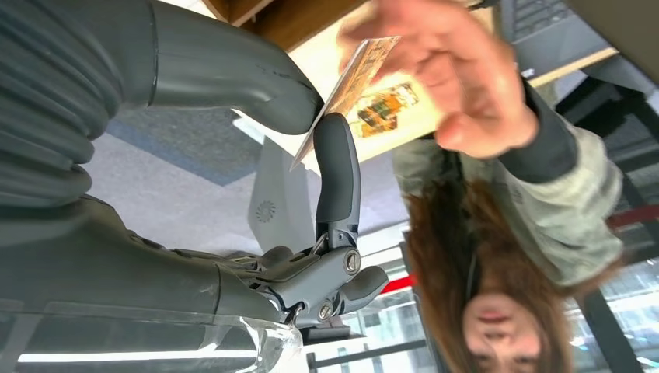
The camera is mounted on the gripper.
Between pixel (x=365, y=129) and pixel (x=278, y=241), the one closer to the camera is pixel (x=365, y=129).
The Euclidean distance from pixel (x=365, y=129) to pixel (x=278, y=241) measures 102 centimetres.
